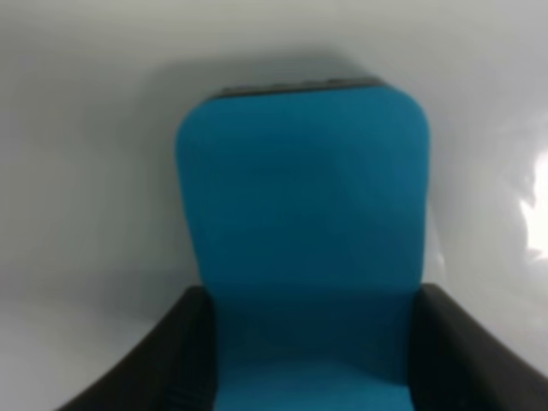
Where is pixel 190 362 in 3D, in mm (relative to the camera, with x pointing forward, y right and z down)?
(95, -16, 28)

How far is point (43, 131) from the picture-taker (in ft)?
0.433

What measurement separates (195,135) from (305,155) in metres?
0.024

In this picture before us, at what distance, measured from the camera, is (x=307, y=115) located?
0.108 m

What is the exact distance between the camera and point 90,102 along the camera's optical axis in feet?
0.428

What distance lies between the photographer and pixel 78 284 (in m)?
0.145

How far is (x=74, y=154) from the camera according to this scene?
0.440 ft

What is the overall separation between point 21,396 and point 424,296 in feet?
0.396

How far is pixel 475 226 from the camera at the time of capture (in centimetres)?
14.4

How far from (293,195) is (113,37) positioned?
5.9 centimetres

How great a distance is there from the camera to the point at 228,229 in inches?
4.58

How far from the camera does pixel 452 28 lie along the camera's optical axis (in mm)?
128

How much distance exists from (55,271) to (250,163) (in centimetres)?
6.9

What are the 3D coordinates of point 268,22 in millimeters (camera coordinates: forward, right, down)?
(126, -2, -45)

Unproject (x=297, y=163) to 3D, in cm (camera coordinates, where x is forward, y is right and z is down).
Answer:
(11.1, 0.4, -1.0)

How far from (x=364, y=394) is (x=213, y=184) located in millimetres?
63

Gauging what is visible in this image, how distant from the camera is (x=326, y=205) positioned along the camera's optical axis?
4.52 inches

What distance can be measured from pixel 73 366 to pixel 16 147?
64 mm
